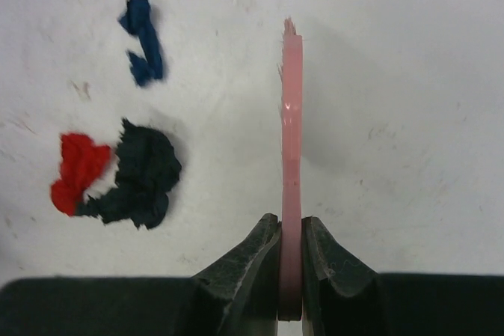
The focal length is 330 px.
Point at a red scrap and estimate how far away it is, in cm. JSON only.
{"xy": [77, 170], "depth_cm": 28.9}
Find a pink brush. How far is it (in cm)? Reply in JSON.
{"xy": [291, 135], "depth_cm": 15.6}
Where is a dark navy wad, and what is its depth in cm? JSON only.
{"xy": [138, 183], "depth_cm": 29.0}
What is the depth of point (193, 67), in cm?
29.1
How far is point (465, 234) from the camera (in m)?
0.370
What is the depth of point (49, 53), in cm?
27.1
